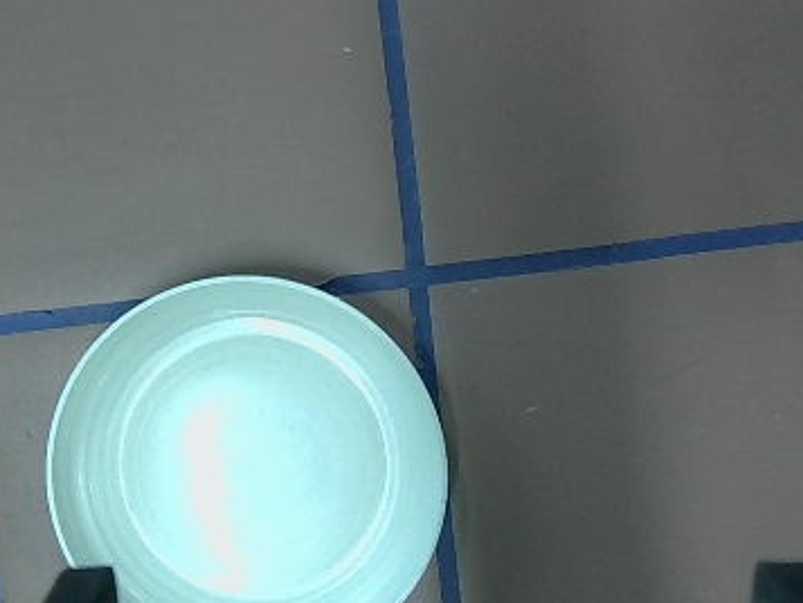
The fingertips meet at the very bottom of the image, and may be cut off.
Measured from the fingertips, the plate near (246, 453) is 37.7 centimeters away.
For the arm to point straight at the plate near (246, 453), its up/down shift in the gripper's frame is 9.8 centimeters down.
